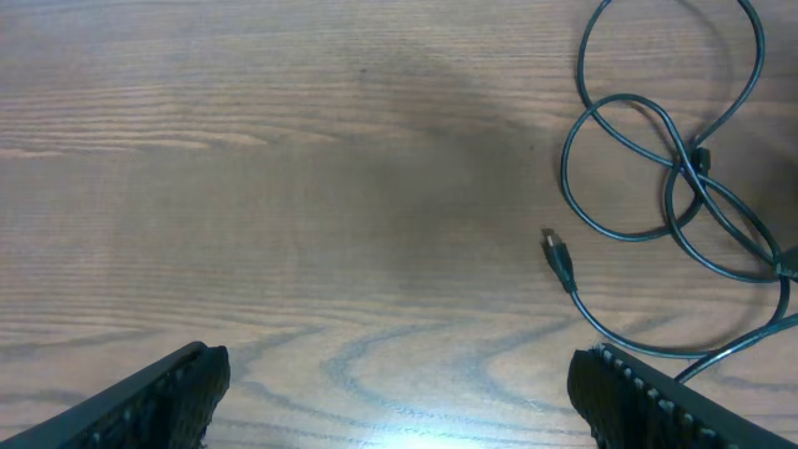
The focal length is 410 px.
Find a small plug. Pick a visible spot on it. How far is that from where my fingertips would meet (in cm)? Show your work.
Where the fingertips would meet: pixel (397, 368), depth ≈ 9.5 cm
Small plug: pixel (555, 248), depth ≈ 35.3 cm
Ahead = object depth - fingertip depth = 35.3 - 9.5 = 25.8 cm
Right of the fingertips ≈ 13.5 cm
Down from the fingertips ≈ -1.3 cm
Straight-line distance = √(ahead² + right² + down²) = √(25.8² + 13.5² + (-1.3)²) = 29.1 cm
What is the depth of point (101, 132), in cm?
42.5
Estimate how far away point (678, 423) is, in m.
0.068
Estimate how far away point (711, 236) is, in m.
0.354
